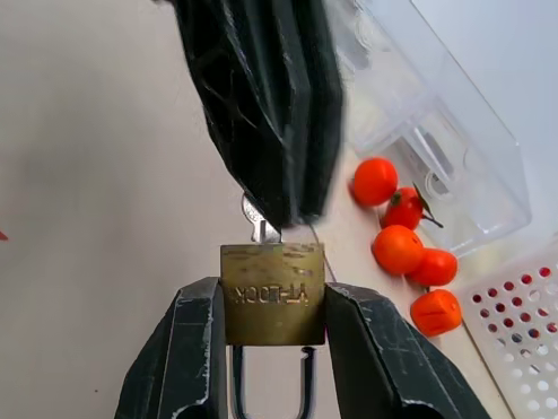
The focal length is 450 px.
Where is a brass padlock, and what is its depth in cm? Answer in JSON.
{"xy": [272, 282], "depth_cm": 10.4}
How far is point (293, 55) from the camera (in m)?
0.09
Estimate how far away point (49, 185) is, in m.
0.19
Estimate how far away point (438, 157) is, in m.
0.41
